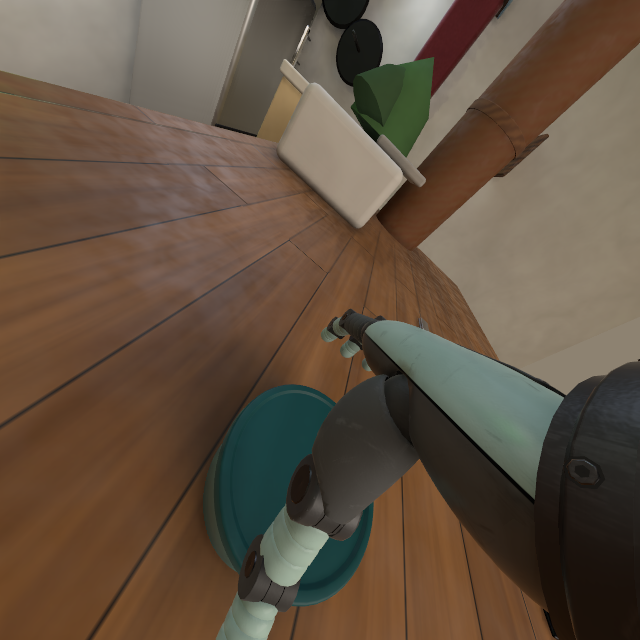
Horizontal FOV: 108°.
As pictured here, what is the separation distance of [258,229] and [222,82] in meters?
1.839

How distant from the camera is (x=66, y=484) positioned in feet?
0.401

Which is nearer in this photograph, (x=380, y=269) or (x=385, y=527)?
(x=385, y=527)

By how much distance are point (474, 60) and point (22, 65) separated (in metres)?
3.107

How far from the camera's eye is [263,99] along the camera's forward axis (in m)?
1.877

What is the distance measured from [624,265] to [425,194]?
2855 millimetres

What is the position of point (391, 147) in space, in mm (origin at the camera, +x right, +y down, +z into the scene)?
(219, -529, 712)

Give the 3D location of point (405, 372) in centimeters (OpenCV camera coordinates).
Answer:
(2.8, 1.7, 7.5)

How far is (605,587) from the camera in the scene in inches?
1.07

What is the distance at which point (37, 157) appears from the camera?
0.744 ft

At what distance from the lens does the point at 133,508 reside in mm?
131

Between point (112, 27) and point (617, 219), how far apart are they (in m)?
4.325

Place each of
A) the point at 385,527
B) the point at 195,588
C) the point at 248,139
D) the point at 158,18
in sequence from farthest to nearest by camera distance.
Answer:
the point at 158,18 > the point at 248,139 > the point at 385,527 > the point at 195,588

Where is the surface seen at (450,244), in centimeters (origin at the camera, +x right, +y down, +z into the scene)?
(149.0, -86.2, 264.9)

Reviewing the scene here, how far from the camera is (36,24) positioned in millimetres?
1273

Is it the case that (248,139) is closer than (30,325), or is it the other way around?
(30,325)

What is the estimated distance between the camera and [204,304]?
0.244 metres

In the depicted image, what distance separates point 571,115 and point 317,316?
10.234ft

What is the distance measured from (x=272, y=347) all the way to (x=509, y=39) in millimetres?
3111

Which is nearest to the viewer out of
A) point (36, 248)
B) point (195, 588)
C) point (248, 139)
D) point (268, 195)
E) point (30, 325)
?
point (195, 588)

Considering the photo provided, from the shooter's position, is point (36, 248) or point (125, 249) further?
point (125, 249)

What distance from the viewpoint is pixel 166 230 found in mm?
273

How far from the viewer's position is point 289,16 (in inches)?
60.42
